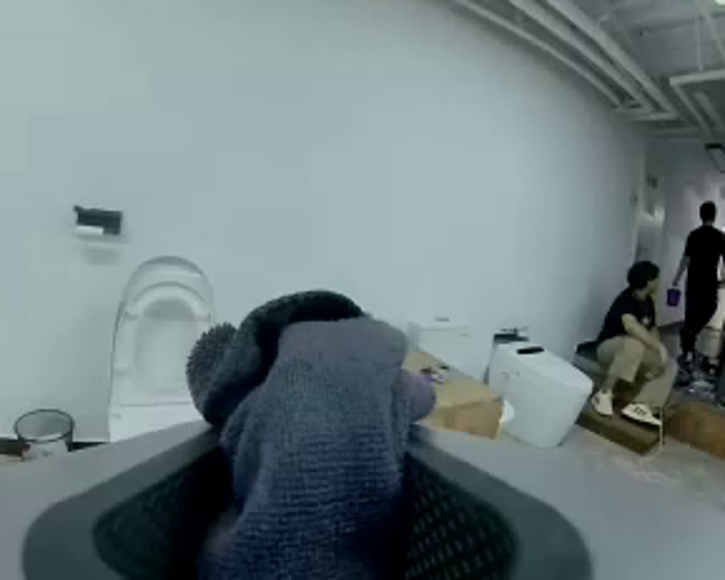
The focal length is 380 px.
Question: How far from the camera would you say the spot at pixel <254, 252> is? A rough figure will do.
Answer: The camera is 155 cm from the spot at pixel <254, 252>.

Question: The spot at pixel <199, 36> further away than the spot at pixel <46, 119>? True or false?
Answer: True.

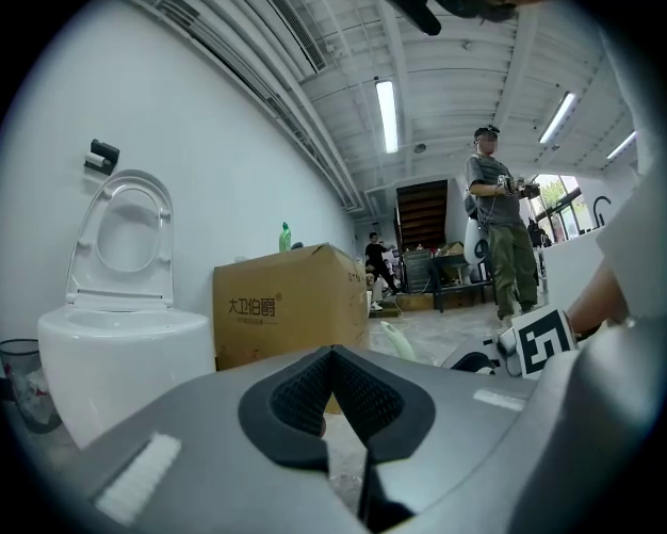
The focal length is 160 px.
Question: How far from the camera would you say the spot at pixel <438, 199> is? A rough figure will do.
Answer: The camera is 346 cm from the spot at pixel <438, 199>.

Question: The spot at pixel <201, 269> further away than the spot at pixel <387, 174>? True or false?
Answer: False.

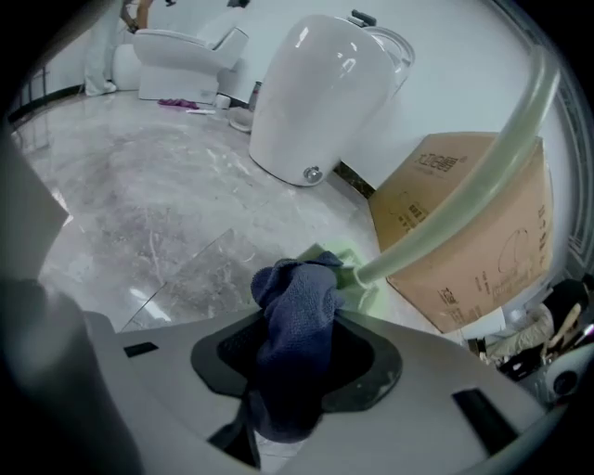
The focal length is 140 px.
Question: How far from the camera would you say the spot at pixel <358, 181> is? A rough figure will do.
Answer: The camera is 94 cm from the spot at pixel <358, 181>.

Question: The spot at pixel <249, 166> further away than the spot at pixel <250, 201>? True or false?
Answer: True.

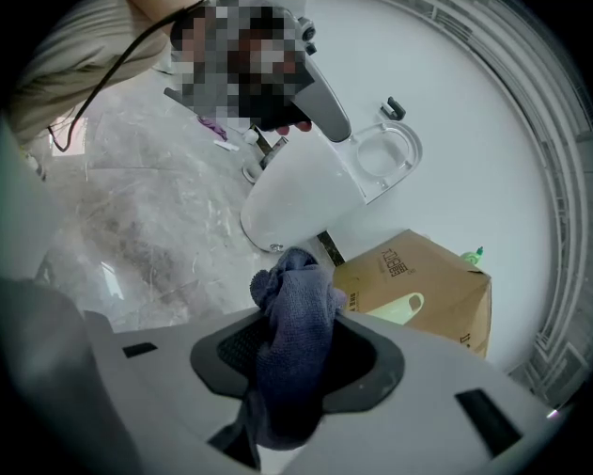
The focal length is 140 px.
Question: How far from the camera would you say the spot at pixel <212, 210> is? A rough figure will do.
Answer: The camera is 47 cm from the spot at pixel <212, 210>.

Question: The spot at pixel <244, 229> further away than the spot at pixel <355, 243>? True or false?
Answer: False.

